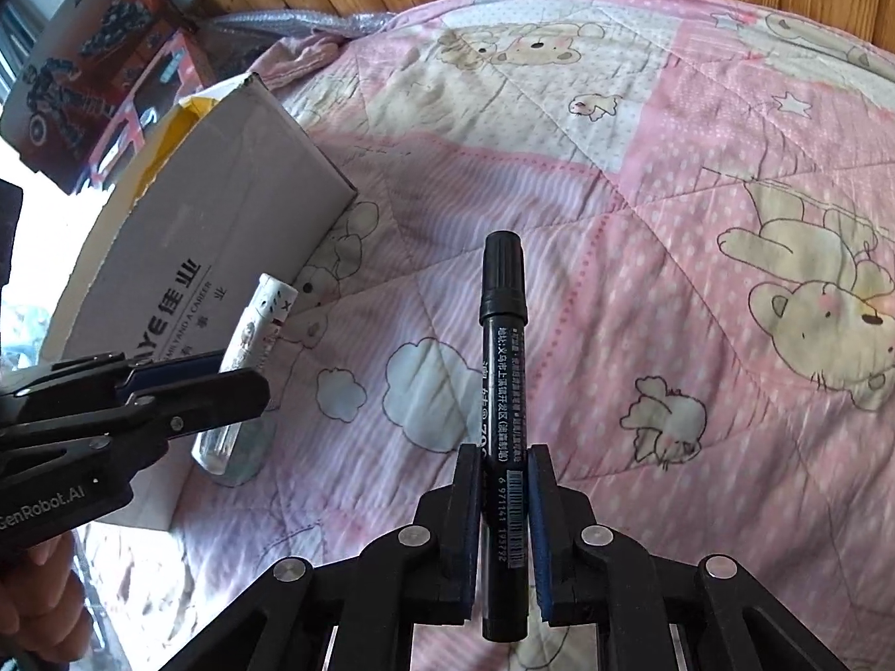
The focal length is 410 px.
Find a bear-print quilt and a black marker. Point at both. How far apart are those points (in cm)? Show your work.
Bear-print quilt: at (702, 243), depth ≈ 17.0 cm
Black marker: at (502, 390), depth ≈ 12.2 cm
Difference in the image plane ≈ 11.4 cm
Depth difference = 17.0 - 12.2 = 4.8 cm
Straight-line distance = sqrt(difference in the image plane^2 + depth difference^2) = sqrt(11.4^2 + 4.8^2) = 12.4 cm
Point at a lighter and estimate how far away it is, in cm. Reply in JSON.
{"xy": [253, 336], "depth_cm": 13.2}
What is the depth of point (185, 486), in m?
0.225
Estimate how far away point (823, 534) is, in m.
0.110
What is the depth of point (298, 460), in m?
0.198
